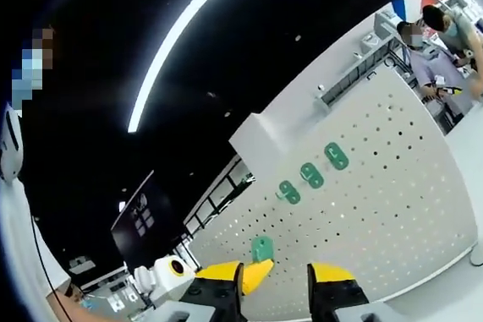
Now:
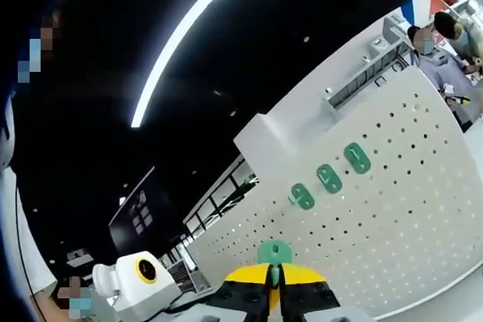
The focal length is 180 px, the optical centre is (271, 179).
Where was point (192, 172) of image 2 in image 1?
[189, 174]
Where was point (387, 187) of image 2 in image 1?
[365, 181]
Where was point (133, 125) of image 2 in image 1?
[130, 129]
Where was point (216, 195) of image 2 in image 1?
[214, 195]
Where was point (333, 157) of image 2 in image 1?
[314, 156]
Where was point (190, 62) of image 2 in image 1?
[183, 65]
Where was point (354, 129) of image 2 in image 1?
[332, 130]
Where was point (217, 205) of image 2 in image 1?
[216, 205]
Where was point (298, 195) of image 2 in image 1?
[285, 191]
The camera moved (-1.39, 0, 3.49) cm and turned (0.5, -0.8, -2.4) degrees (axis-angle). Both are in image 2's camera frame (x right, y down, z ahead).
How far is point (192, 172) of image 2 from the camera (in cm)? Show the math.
Match in image 1: (189, 174)
Lens distortion: too large to triangulate
Estimated depth ≈ 358.2 cm
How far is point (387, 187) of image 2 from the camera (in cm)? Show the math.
Match in image 1: (365, 181)
Lens distortion: too large to triangulate
Estimated depth ≈ 21.2 cm
